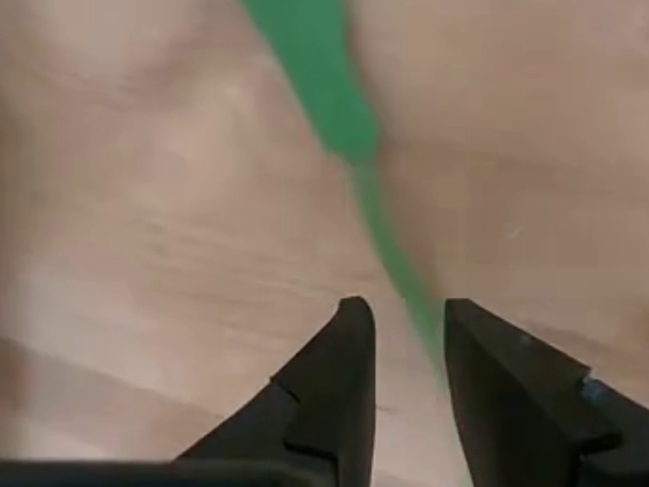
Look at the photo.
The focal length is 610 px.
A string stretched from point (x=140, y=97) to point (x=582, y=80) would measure 94 millimeters.
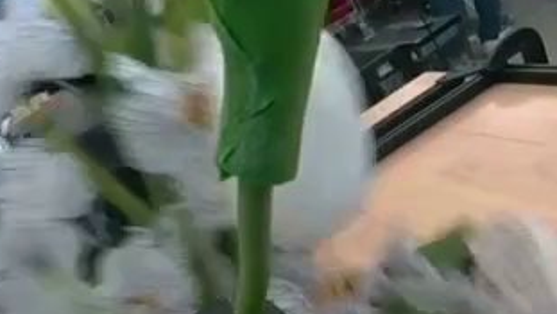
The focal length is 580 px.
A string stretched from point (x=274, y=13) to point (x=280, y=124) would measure 14 millimeters.
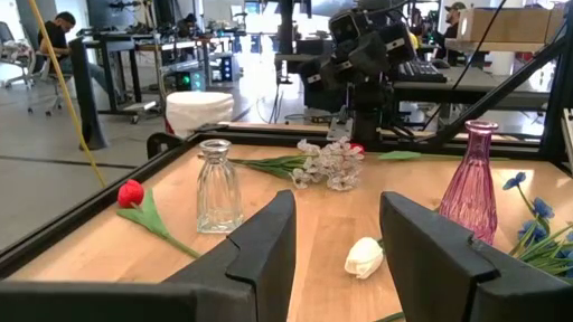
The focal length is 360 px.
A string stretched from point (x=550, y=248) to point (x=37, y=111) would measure 5669 millimeters.
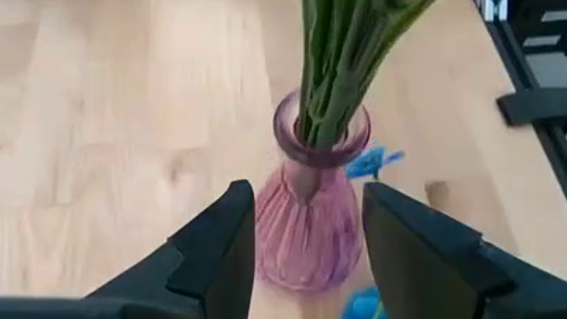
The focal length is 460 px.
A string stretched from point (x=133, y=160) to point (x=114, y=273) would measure 79 millimeters.
